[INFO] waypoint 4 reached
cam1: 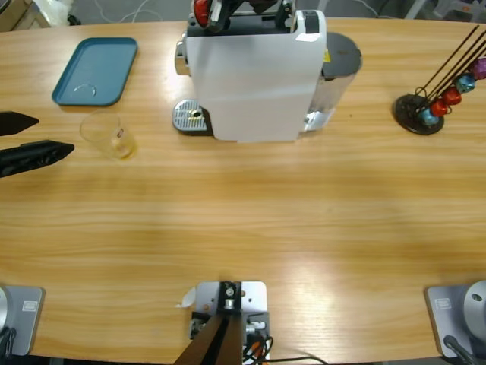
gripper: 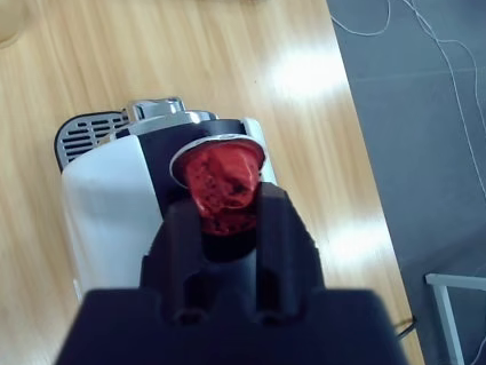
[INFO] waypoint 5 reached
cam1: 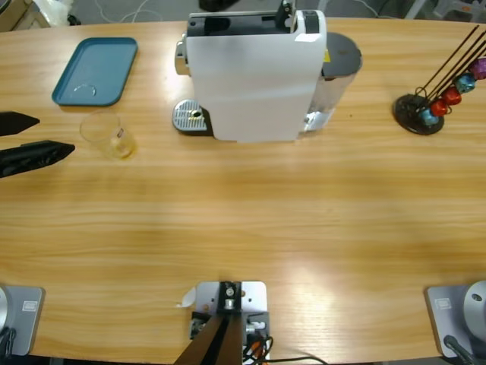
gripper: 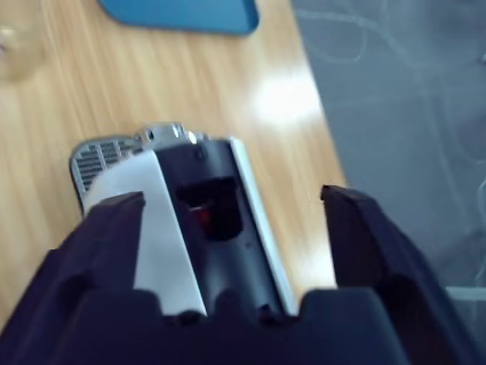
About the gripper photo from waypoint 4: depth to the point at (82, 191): 14 centimeters
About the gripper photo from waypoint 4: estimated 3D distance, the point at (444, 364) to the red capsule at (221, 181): 207 centimeters
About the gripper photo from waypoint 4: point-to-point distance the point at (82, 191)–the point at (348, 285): 41 centimeters
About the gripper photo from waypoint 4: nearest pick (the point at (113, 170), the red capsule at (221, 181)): The red capsule at (221, 181)
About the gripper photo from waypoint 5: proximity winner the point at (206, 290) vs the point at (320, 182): The point at (206, 290)
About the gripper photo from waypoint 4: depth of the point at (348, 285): 46 centimeters
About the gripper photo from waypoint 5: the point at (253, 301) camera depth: 19 centimeters
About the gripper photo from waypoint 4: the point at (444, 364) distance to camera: 167 centimeters
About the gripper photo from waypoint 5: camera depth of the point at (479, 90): 268 centimeters
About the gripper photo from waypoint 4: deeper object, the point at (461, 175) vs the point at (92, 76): The point at (461, 175)
